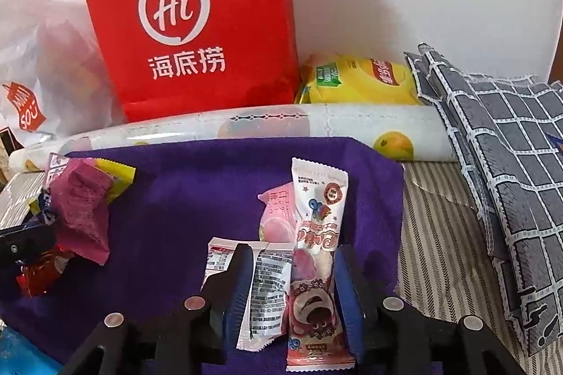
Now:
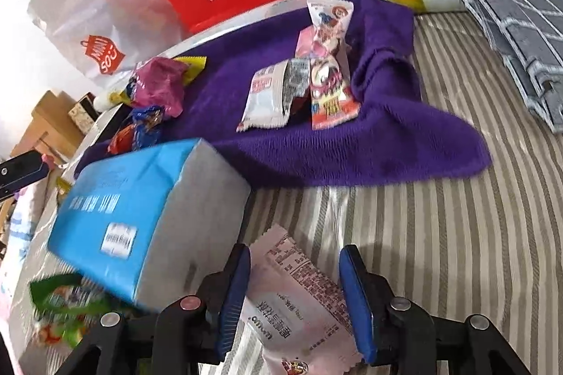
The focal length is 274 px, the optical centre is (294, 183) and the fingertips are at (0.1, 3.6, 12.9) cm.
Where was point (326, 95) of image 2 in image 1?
[312, 337]
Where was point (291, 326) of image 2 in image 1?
out of view
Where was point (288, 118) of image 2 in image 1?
[258, 346]
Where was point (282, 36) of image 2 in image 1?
[235, 167]
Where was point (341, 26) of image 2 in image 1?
[335, 223]
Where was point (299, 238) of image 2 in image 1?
out of view
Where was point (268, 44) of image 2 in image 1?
[215, 171]
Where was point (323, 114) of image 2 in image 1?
[303, 353]
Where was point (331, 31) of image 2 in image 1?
[321, 228]
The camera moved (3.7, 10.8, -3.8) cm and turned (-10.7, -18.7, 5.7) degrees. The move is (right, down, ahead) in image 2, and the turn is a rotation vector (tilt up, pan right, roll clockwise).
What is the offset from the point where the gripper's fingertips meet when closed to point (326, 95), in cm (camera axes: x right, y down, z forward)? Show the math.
Match in image 1: (312, 337)
Lens distortion: too large to triangulate
Estimated depth ≈ 16.7 cm
Right of the camera ≈ 2.1 cm
Down from the camera ≈ -5.6 cm
Offset = (right, down, depth) - fingertips = (2.1, -5.6, 16.7) - (0.1, 3.6, 12.9) = (2.0, -9.2, 3.8) cm
Would closing now pinch that exact spot? no
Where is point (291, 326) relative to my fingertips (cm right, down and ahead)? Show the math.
Match in image 1: out of view, so can't triangulate
Estimated depth ≈ 9.9 cm
Right of the camera ≈ -0.1 cm
Down from the camera ≈ 5.8 cm
Offset = (right, down, depth) - fingertips = (-0.1, 5.8, 9.9) - (0.1, 3.6, 12.9) = (-0.2, 2.2, -3.0) cm
Would closing now pinch that exact spot? maybe
